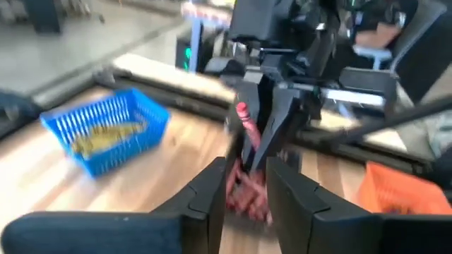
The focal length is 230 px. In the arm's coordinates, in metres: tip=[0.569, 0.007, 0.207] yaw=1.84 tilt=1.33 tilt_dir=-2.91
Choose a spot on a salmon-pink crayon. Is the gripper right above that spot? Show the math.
Salmon-pink crayon: at (250, 126)
Where the gripper would land: below the image
Error right in the image ≈ 0.016 m
Error up in the image ≈ 0.088 m
Image right, in the arm's axes = (cos(yaw), sin(yaw)) = (cos(1.84), sin(1.84)) = (-0.266, 0.964)
Image up, in the arm's axes = (-sin(yaw), cos(yaw)) = (-0.964, -0.266)
Move = error right * image right + error up * image up = 0.016 * (-0.266, 0.964) + 0.088 * (-0.964, -0.266) = (-0.089, -0.008) m
New position = tip + move = (0.569, 0.007) + (-0.089, -0.008) = (0.480, -0.001) m
Distance to move = sqrt((-0.089)^2 + (-0.008)^2) = 0.089 m
Lined up (within 0.02 m)? 0.089 >= 0.02, so no
